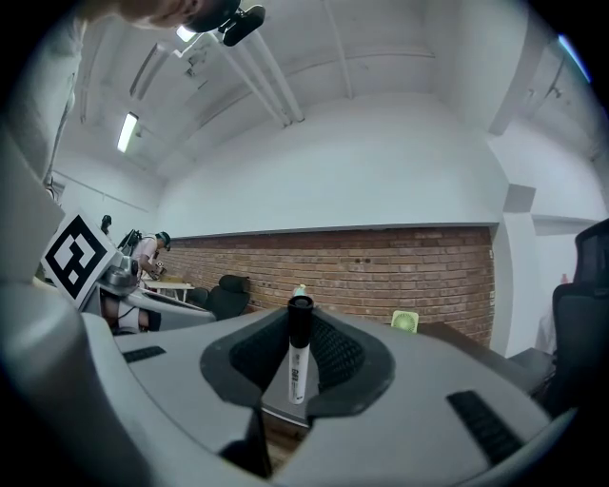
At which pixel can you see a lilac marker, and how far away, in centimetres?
I can't see the lilac marker here.

What's the camera's distance to the surface at (x=352, y=231) in centimetres?
About 107.4 cm from the camera.

How far back from the lens is the surface at (x=327, y=171) in centimetres?
Roughly 112.8 cm.

